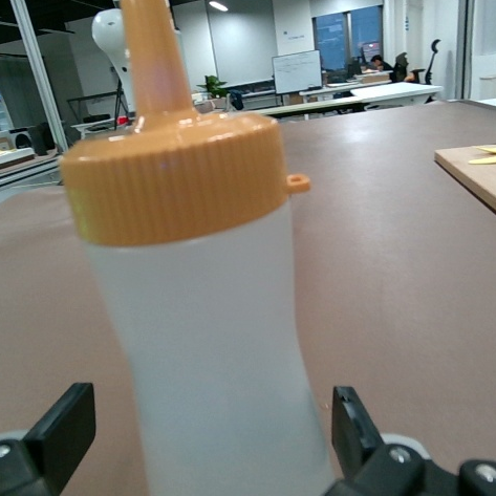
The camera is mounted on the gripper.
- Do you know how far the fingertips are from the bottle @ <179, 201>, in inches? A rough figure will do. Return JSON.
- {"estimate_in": 4}
